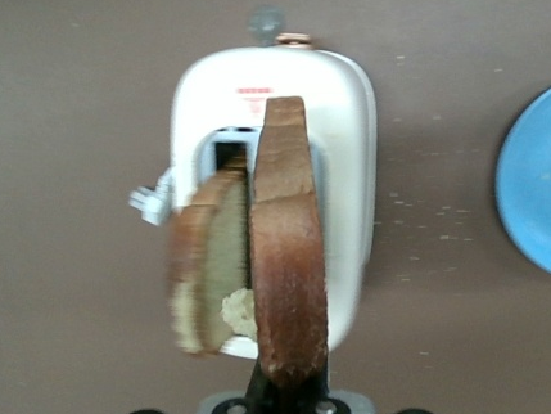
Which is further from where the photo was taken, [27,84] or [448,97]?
[27,84]

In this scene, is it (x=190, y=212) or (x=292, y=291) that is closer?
(x=292, y=291)

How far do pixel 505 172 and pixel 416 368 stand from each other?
0.738ft

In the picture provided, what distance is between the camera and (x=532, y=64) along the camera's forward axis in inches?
16.37

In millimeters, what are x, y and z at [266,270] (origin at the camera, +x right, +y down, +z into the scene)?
(-2, 16, 124)

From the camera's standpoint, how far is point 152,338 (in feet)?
1.878

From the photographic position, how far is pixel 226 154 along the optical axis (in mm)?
341

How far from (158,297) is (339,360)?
0.676 feet

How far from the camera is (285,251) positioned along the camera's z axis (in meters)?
0.124

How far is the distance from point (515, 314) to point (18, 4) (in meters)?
0.579

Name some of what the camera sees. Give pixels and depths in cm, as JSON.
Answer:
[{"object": "toaster", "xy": [347, 118], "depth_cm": 31.3}]

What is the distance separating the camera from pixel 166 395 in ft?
1.929

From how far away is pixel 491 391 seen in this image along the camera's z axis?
503mm

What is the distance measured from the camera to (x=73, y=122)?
1.723 feet

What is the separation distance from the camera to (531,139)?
0.420m

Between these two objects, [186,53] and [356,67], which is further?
[186,53]

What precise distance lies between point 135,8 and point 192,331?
0.335 metres

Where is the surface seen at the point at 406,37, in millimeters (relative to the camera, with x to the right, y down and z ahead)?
(119, -153, 434)
